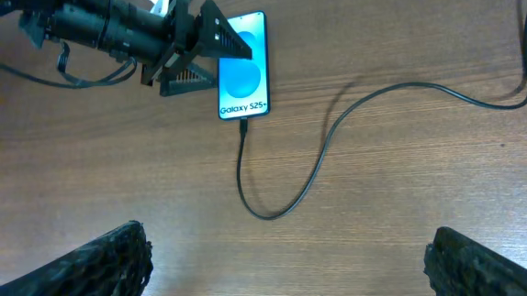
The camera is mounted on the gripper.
[request] How far off are the gripper fingertips from the charger near (x=315, y=172)? Answer in centimetres.
[reply] I estimate 27.8 cm.
[request] Determine the left-right offset of the phone near (x=243, y=67) from the fingertips. Answer in centimetres.
[reply] Maybe 7.0 cm left.
[request] The phone near (x=243, y=67): still ahead of the fingertips after they advance 80 cm in the direction they face?
[reply] nope
